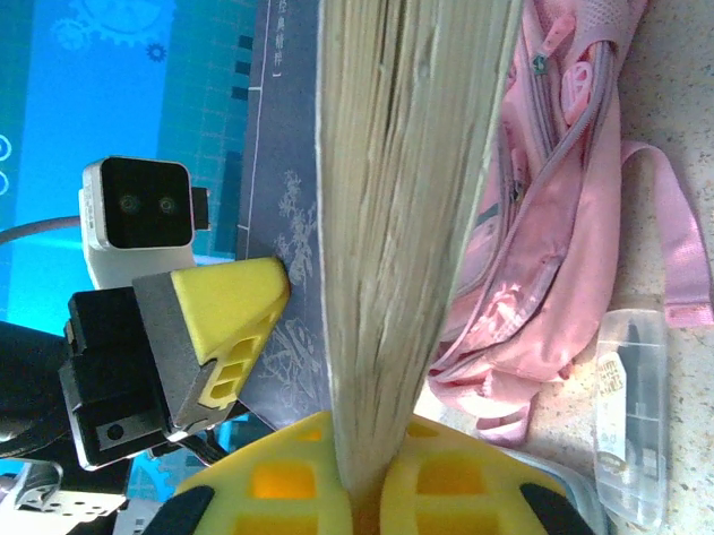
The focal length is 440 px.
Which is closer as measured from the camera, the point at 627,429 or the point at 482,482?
the point at 482,482

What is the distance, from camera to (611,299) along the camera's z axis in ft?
1.034

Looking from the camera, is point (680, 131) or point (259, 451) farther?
point (680, 131)

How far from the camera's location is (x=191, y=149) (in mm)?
751

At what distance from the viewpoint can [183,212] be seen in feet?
0.725

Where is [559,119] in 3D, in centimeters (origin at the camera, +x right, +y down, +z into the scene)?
(14.5, -10.6, 31.4)

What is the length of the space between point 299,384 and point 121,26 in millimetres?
786

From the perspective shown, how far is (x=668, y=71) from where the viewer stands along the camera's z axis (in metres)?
0.295

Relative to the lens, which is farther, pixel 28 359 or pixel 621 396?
pixel 621 396

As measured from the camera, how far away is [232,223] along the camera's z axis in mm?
780

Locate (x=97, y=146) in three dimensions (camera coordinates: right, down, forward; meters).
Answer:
(-0.413, -0.193, 0.704)

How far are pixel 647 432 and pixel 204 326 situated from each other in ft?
0.873

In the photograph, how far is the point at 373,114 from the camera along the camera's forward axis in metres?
0.058

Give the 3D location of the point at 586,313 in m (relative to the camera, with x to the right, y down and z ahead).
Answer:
(0.159, 0.032, 0.303)

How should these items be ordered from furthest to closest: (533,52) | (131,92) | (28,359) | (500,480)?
1. (131,92)
2. (533,52)
3. (28,359)
4. (500,480)

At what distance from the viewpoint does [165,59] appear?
72.7 centimetres

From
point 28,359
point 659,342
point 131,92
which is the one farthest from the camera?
point 131,92

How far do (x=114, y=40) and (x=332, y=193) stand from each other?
2.717 feet

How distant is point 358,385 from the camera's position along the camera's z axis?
0.066 metres

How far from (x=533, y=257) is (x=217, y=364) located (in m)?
0.235

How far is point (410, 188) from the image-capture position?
60 mm

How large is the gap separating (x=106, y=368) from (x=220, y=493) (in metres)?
0.132

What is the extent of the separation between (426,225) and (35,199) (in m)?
0.799
